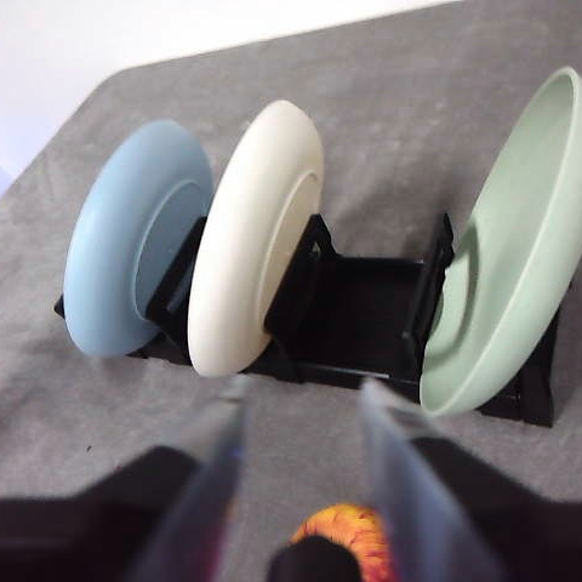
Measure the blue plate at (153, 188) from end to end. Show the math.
True size ≈ 19.0 cm
Opposite edges: (85, 352), (179, 126)
Size in pixels = √((179 - 85)² + (352 - 126)²) = 245 px
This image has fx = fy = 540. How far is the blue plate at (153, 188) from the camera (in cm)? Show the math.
Depth = focal length × true size / size in pixels = 540 × 19.0 / 245 = 41.9 cm
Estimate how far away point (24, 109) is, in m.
1.125
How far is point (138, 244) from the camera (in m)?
0.398
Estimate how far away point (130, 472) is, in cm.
8.6
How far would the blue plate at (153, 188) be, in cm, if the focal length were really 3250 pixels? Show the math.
Depth = focal length × true size / size in pixels = 3250 × 19.0 / 245 = 252.0 cm
